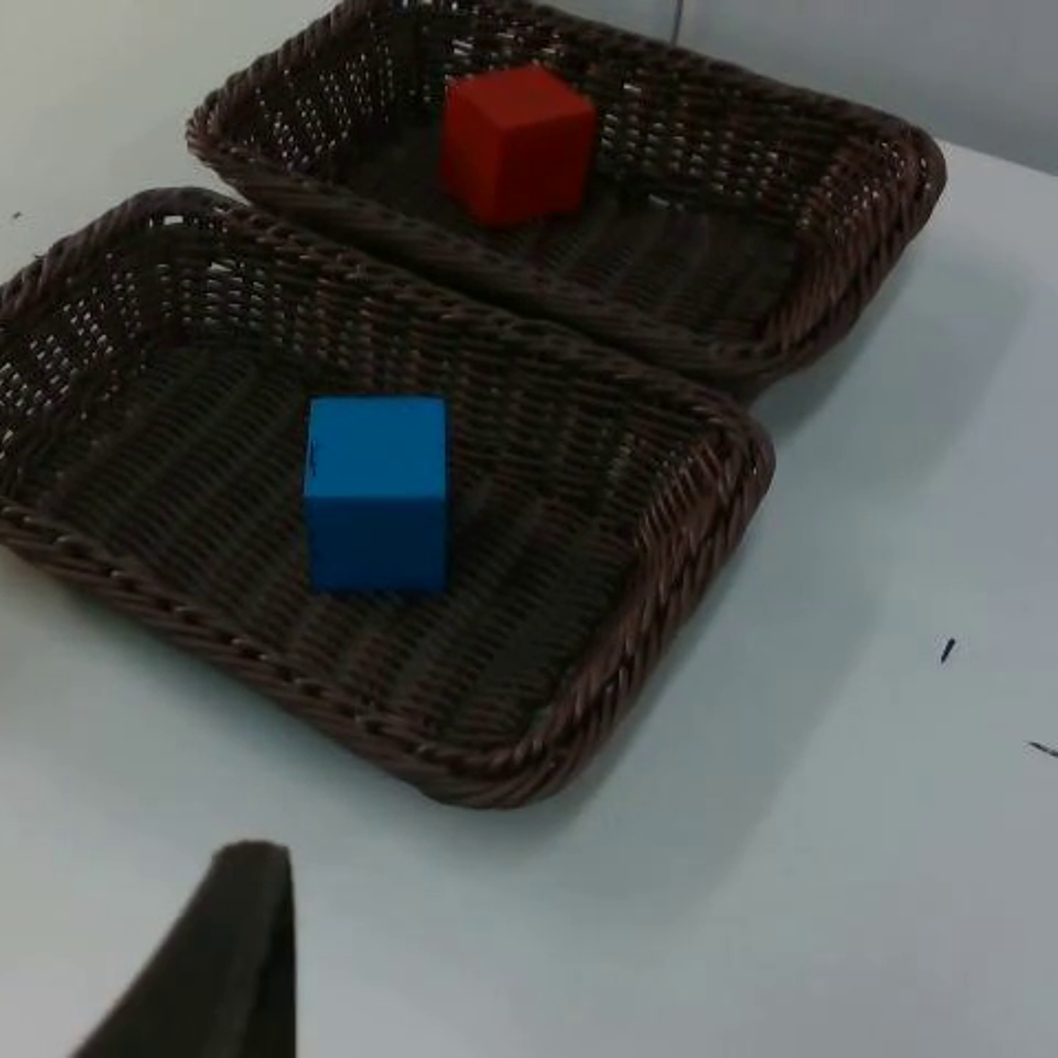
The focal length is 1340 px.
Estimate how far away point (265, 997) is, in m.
0.089
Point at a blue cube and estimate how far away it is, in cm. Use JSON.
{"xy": [375, 492], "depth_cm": 45.3}
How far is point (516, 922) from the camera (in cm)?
41.3
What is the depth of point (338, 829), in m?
0.435
